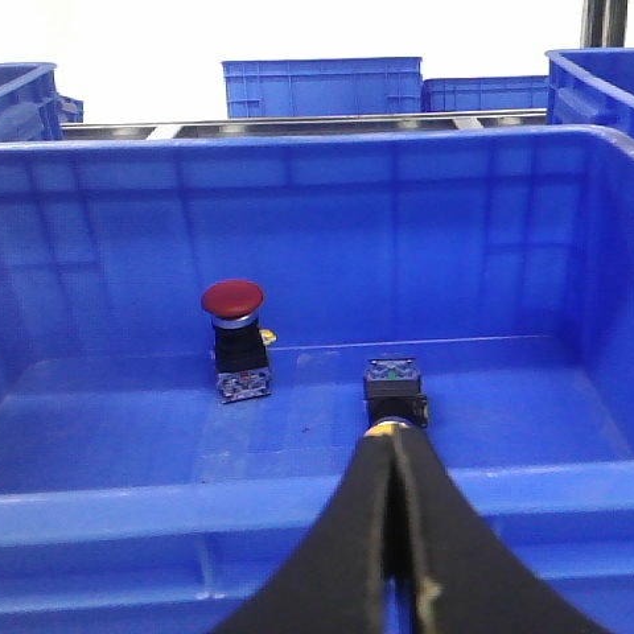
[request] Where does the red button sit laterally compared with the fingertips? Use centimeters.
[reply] Left by 9.2 cm
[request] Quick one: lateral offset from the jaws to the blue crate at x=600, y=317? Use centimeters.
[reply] Right by 13.8 cm
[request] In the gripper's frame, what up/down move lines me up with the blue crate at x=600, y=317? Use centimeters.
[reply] Down by 8.3 cm
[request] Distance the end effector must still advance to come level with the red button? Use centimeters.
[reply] About 27.3 cm
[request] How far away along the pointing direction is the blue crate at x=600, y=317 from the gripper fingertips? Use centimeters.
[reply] About 28.3 cm
